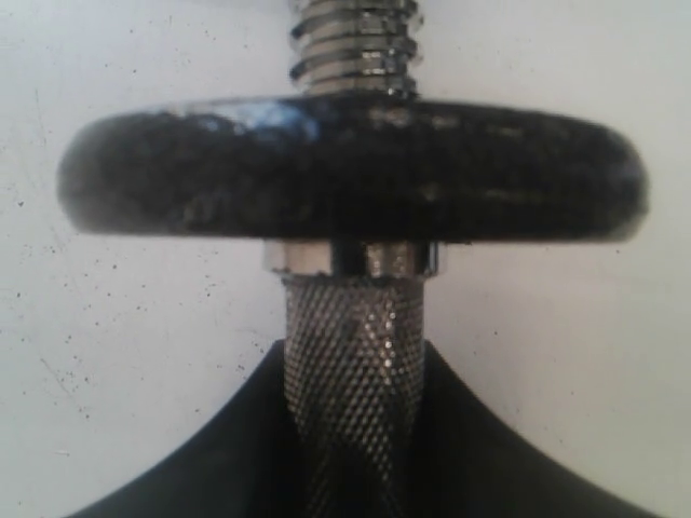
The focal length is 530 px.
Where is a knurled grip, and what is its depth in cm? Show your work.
Position in the image: (353, 342)
Edge pixels: (286, 397), (420, 397)
Size in pixels = 420 - 286 = 134 px
Actual size ≈ 2.2 cm
Distance = focal length * actual size / size in pixels = 530 * 2.2 / 134 = 8.7 cm
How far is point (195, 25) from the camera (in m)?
0.160
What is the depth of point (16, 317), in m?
0.138
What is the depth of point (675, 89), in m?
0.199
